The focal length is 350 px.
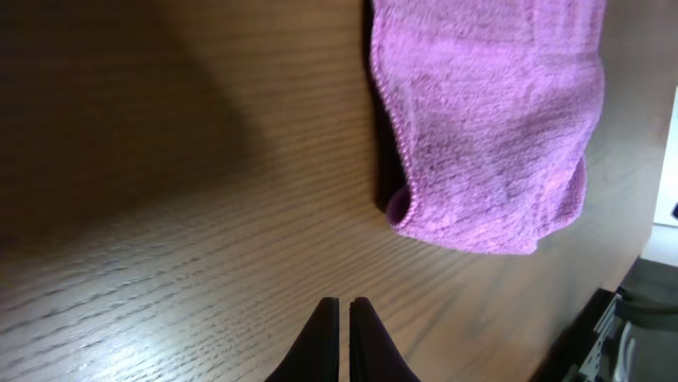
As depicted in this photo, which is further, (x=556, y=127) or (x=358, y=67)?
(x=556, y=127)

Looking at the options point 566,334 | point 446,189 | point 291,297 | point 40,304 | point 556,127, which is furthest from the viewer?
point 566,334

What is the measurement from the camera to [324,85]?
0.462 ft

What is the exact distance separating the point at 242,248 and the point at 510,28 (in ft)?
0.666

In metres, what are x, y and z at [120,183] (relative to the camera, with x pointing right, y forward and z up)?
(-0.065, 0.101, 0.002)

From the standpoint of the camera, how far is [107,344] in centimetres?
10.6

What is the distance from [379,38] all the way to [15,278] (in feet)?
0.480

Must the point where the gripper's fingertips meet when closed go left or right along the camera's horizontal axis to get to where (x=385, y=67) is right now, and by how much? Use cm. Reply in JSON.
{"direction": "right", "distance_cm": 2.0}

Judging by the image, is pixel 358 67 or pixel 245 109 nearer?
pixel 245 109

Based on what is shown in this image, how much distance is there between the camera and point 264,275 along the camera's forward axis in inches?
5.42

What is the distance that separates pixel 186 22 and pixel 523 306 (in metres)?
0.352

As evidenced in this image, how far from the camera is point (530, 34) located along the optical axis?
0.228 m

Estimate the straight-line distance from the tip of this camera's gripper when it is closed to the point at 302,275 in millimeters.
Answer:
57

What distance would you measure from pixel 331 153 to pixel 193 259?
68 millimetres

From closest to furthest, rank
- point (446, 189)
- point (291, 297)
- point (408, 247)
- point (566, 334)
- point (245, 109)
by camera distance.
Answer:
point (245, 109) → point (291, 297) → point (446, 189) → point (408, 247) → point (566, 334)

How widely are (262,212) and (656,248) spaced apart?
3.381 metres

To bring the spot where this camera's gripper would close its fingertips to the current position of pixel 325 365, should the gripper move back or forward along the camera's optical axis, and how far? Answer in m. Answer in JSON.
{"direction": "back", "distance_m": 0.031}

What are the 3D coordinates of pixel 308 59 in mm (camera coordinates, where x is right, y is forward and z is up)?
(-13, 134, 51)

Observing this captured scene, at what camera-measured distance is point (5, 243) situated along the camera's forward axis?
8.7 cm

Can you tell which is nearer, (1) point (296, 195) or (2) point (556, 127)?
(1) point (296, 195)

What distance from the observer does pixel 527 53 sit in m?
0.228

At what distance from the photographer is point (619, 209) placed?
0.508 meters

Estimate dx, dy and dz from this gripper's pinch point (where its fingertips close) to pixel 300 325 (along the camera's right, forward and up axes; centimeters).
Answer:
(-1.7, 5.8, -2.6)

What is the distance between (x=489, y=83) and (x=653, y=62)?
46.6 cm

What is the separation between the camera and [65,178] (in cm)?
9.2

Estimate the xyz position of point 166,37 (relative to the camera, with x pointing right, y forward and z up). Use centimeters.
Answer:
(-5.2, 10.2, 4.6)

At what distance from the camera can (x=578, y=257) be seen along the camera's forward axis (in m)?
0.418
